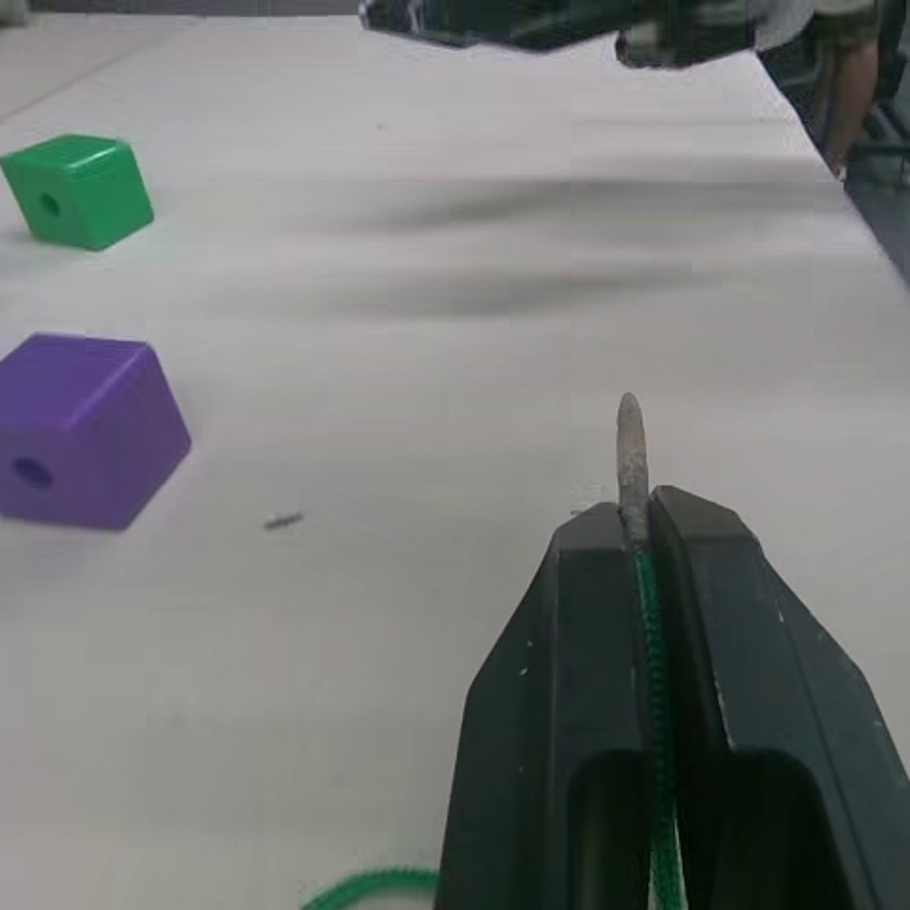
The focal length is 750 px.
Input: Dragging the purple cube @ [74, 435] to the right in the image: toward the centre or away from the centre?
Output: Toward the centre.
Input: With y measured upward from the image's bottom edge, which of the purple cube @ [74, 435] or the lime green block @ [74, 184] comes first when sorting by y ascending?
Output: The purple cube.
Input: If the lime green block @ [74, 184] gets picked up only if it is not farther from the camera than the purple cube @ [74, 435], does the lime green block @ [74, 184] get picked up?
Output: No.
